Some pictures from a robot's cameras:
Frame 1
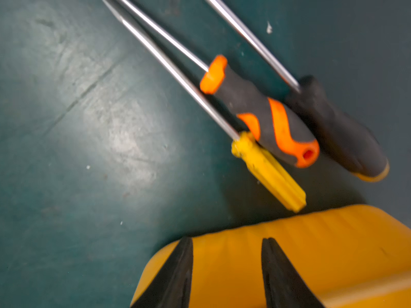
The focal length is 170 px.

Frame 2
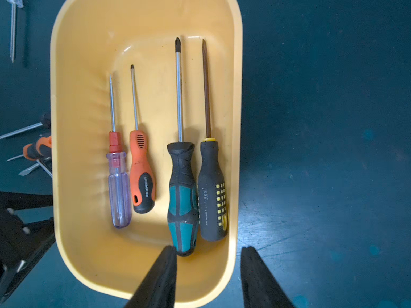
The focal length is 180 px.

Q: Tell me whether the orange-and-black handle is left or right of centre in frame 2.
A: left
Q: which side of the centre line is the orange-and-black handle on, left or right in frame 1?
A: right
